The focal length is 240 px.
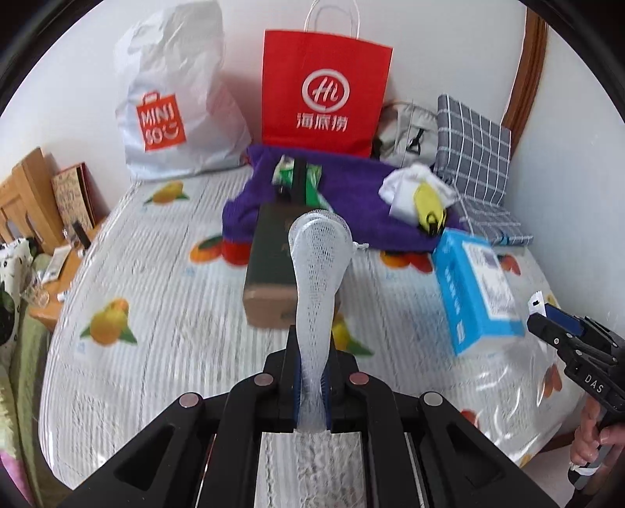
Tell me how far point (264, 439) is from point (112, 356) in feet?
0.585

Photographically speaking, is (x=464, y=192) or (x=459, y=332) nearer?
(x=459, y=332)

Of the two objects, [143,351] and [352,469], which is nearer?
[352,469]

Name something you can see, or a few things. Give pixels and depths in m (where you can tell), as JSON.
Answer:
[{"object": "fruit-print tablecloth", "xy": [156, 297], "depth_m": 0.232}, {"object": "white mesh pouch", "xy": [318, 281]}]

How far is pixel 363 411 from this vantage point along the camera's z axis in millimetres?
64

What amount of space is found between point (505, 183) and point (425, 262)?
0.411 m

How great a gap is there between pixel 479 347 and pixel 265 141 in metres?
0.484

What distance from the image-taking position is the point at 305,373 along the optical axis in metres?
0.088

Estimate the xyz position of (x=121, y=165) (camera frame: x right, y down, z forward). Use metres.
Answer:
(-0.517, -0.293, 0.464)

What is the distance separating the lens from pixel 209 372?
19.4 cm

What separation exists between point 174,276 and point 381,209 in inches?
12.36

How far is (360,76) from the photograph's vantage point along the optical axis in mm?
317

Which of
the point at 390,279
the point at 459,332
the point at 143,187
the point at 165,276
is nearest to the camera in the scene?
the point at 459,332

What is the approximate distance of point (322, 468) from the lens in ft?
0.497

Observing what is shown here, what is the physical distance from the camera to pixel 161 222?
0.306 meters

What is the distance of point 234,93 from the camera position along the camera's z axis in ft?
1.312

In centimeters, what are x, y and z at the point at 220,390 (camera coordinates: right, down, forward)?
(-7.9, 10.6, 18.5)

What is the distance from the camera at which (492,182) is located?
16.63 inches
